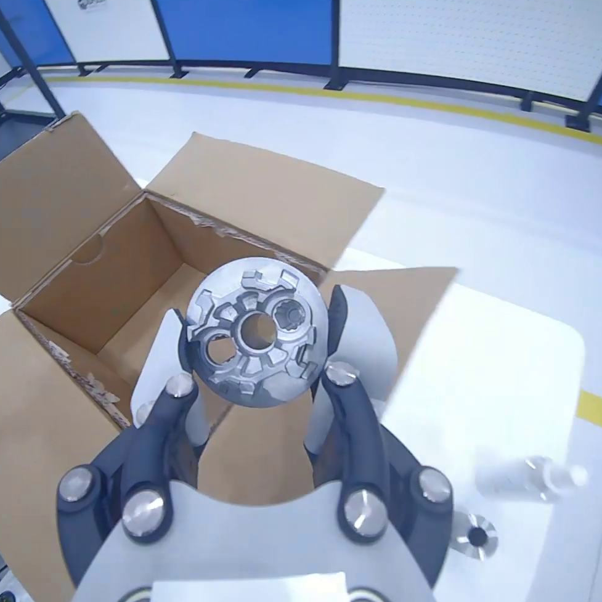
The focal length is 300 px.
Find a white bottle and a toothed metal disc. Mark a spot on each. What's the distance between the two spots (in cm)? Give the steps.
White bottle: pixel (536, 479), depth ≈ 23.6 cm
Toothed metal disc: pixel (257, 302), depth ≈ 11.1 cm
Difference across the image ≈ 27.0 cm
Depth difference = 23.6 − 11.1 = 12.5 cm
Distance = √(difference across the image² + depth difference²) = √(27.0² + 12.5²) = 29.8 cm
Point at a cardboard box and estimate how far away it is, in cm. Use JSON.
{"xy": [90, 257], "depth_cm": 40.8}
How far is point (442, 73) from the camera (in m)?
1.75
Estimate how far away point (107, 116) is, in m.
2.38
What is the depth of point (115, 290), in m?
0.46
